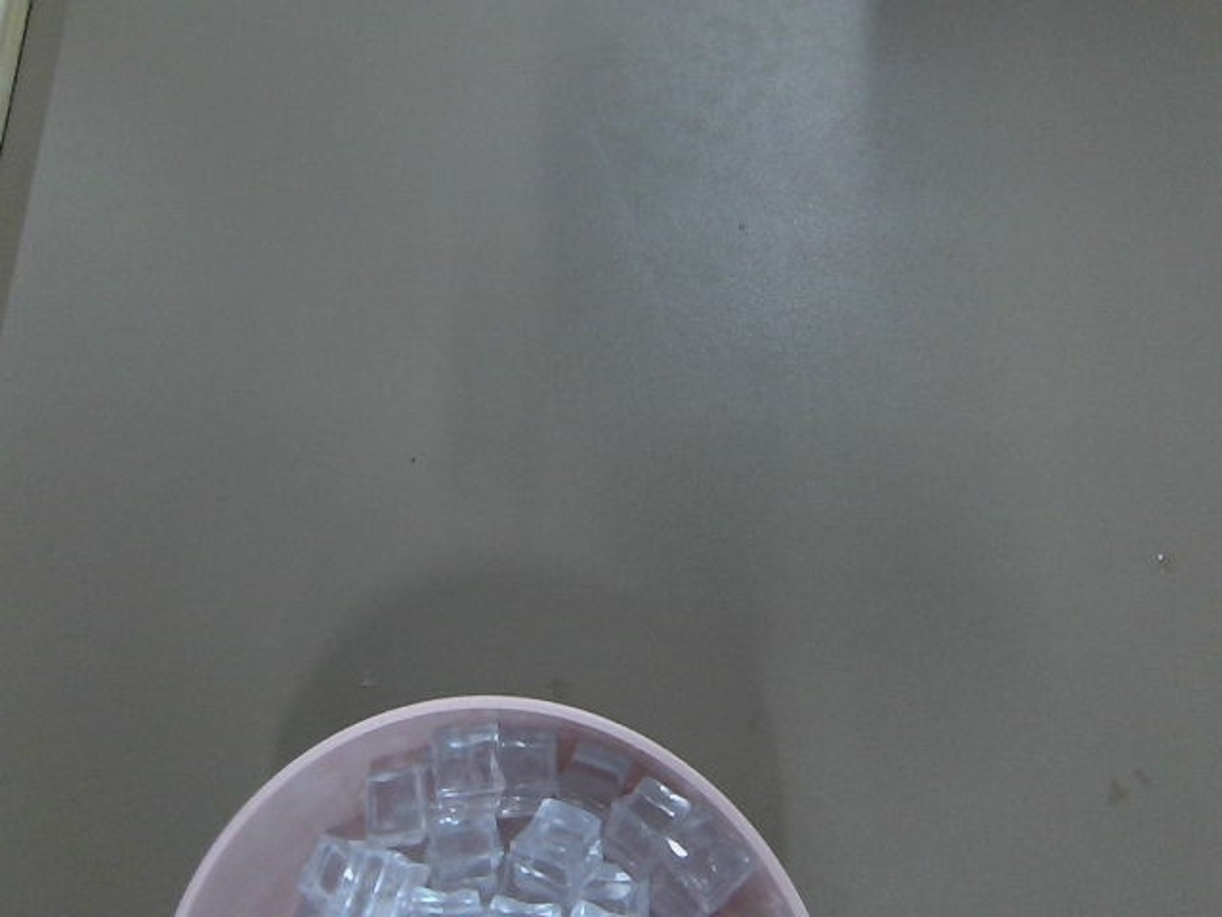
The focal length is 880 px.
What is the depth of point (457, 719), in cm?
28.6
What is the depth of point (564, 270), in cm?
39.0
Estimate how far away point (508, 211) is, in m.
0.40
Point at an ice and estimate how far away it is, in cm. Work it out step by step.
Location: (652, 810)
Opposite edges: (619, 860), (663, 786)
Span in the image = √((663 - 619)² + (860 - 786)²) = 86 px
True span ≈ 2.8 cm
Depth = focal length × true span / span in the image = 880 × 2.8 / 86 = 28.7 cm
